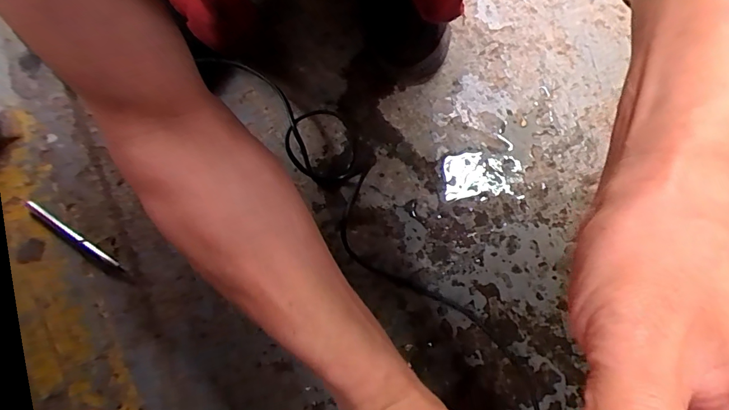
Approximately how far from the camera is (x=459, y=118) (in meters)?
0.48

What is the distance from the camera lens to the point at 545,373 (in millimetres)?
360

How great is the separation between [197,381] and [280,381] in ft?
0.23

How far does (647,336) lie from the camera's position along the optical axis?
115 millimetres

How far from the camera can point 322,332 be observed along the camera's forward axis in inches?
9.47

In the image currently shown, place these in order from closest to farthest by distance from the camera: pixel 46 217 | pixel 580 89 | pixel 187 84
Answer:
1. pixel 187 84
2. pixel 46 217
3. pixel 580 89

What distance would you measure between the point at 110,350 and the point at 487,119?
44.5 cm

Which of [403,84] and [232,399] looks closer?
[232,399]

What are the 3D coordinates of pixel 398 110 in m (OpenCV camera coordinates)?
(0.041, -0.112, 0.488)

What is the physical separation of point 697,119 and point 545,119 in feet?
1.13

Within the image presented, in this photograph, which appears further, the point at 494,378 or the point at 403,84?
the point at 403,84

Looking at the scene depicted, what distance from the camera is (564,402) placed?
35.0cm

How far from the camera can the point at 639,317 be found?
0.12 m

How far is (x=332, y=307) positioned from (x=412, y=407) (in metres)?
0.07

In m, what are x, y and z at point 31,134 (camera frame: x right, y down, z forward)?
(-0.373, -0.079, 0.460)

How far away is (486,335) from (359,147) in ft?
0.77

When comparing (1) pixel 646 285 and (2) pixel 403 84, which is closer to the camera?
(1) pixel 646 285

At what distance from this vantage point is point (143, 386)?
350 millimetres

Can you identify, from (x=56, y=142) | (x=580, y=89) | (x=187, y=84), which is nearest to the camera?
(x=187, y=84)

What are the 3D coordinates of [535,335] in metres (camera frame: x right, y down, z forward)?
(0.156, 0.118, 0.374)

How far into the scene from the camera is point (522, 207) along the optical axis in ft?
1.41

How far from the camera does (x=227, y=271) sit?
0.843 ft

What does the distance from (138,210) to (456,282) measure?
13.05 inches
